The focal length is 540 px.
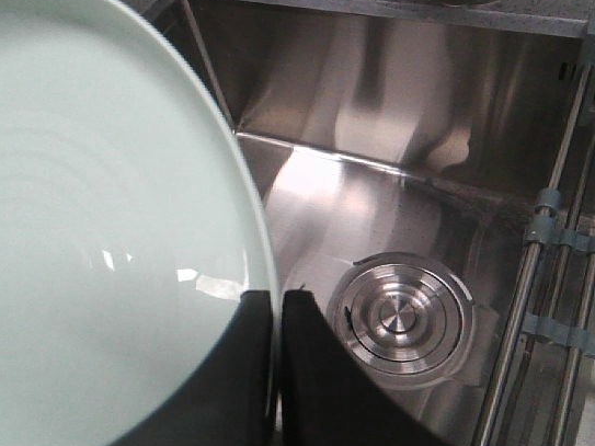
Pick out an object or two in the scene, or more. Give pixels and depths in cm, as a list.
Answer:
- drain (402, 320): 51.9 cm

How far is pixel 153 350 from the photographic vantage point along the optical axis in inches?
6.30

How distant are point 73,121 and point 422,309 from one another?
16.27 inches

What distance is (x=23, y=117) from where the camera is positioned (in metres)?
0.176

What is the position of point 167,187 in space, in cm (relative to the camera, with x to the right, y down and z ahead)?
(-4.0, -1.1, 16.5)

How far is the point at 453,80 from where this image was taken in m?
0.498

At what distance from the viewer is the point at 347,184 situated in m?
0.627

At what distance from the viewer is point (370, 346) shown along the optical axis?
511 millimetres

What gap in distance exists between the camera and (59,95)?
0.566 ft

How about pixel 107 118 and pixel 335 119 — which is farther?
pixel 335 119

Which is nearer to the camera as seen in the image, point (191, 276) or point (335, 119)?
point (191, 276)

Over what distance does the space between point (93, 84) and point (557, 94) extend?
1.344 ft

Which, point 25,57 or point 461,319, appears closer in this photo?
point 25,57

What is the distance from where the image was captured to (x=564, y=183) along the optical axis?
407mm

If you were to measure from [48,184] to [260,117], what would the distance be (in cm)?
51.1

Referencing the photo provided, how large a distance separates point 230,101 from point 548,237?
1.421 feet

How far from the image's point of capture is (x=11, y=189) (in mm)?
175

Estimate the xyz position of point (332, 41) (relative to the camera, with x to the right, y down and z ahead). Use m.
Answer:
(0.035, -0.180, 0.529)
